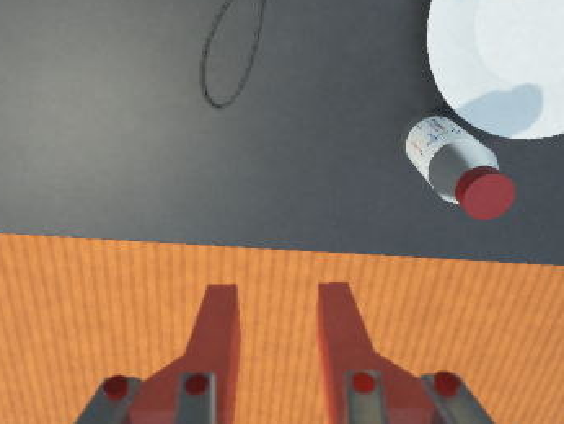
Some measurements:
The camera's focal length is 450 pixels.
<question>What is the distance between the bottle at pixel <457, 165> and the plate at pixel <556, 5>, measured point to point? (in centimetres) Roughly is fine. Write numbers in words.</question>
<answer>Fifteen centimetres.</answer>
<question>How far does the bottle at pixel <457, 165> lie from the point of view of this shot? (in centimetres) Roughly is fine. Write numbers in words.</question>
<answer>Twenty-eight centimetres.</answer>
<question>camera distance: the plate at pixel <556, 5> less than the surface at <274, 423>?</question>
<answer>Yes.</answer>
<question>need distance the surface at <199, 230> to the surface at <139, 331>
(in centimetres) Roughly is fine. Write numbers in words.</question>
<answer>One hundred thirty-two centimetres.</answer>
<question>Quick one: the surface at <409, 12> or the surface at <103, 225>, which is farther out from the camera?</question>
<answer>The surface at <103, 225>.</answer>
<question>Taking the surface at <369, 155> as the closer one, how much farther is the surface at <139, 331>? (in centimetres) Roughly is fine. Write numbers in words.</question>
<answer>One hundred twenty-one centimetres.</answer>
